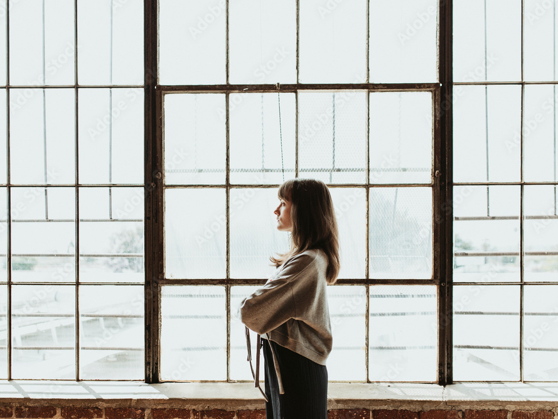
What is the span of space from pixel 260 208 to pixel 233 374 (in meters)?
0.84

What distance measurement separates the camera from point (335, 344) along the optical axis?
199 cm

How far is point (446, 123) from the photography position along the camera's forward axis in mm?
1953

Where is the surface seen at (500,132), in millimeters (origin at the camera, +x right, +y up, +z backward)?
(1104, 381, -1956)

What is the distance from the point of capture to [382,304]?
1979 mm

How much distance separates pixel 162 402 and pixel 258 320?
2.92 feet

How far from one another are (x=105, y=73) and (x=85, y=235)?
835 millimetres

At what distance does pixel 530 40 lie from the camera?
1.96 m

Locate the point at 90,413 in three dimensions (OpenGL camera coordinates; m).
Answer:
(-0.89, -0.96, -1.91)

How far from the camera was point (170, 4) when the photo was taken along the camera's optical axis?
204cm

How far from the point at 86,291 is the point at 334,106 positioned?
1564 millimetres

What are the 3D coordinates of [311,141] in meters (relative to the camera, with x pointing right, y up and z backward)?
(0.16, 0.34, -1.99)

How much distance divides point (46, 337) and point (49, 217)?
0.61m

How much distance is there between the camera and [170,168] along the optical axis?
2.03 metres

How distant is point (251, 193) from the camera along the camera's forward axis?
201cm

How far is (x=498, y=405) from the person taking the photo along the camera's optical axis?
71.2 inches

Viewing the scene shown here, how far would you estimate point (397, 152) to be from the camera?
6.49 ft

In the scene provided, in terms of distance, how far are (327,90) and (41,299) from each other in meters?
1.80
